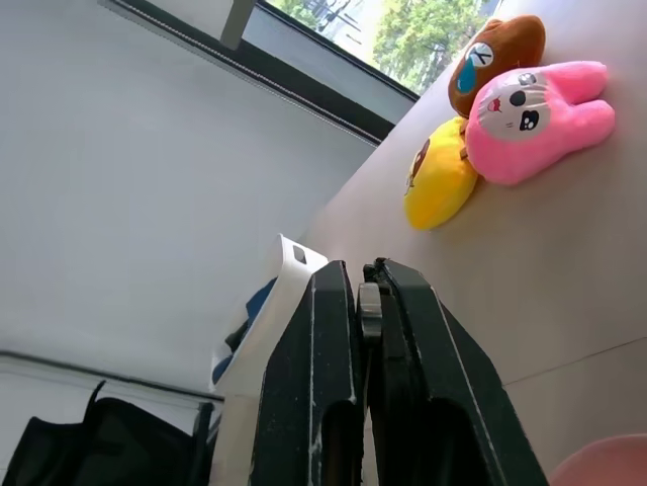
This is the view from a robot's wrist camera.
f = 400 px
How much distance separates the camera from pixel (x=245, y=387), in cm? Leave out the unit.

58.1

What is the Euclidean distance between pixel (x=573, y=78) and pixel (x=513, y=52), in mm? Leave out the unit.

66

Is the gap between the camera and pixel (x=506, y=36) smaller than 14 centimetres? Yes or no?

no

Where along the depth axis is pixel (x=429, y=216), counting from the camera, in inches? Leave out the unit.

14.4

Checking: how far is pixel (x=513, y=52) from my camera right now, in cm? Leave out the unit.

31.3

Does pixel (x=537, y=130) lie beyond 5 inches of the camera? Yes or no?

yes

